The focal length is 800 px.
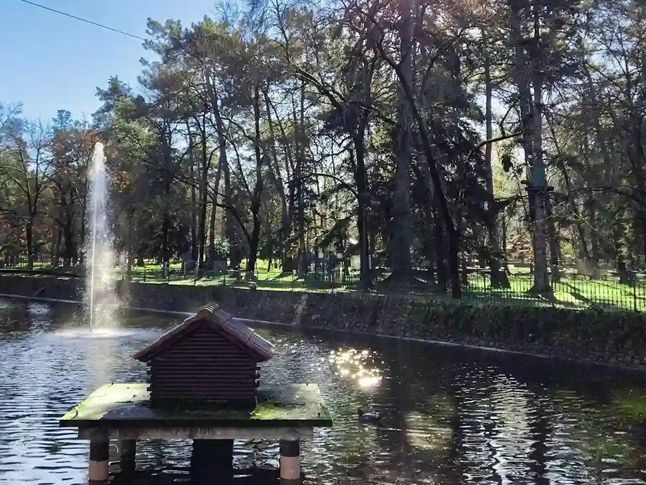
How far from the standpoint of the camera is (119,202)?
58469 mm

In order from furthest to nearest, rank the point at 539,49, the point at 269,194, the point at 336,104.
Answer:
the point at 269,194 > the point at 336,104 > the point at 539,49

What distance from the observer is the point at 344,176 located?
1738 inches

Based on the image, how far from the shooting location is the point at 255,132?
4974 centimetres

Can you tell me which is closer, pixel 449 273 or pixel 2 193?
pixel 449 273

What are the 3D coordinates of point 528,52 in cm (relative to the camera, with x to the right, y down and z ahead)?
(787, -731, 3093)

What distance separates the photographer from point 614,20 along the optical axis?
31.9m

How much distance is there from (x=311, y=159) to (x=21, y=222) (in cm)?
3510

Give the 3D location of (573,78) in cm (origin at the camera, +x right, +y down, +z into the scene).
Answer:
(972, -638, 3141)

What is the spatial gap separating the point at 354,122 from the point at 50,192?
4221cm

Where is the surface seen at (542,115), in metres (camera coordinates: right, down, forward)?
(9.10, -5.28, 33.57)

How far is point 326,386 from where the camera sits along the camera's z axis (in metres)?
20.7

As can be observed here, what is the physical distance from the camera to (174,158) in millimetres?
54582

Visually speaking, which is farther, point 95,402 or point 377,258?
point 377,258

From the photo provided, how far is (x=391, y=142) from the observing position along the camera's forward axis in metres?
39.4

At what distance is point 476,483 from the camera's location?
12.2 m

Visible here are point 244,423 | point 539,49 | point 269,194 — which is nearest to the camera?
point 244,423

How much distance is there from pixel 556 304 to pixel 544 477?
1631cm

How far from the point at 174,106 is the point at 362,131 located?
1837 cm

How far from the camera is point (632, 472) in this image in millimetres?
12724

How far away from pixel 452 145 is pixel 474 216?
3.58 meters

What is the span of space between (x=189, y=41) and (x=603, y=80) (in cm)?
2605

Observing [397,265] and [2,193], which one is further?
[2,193]
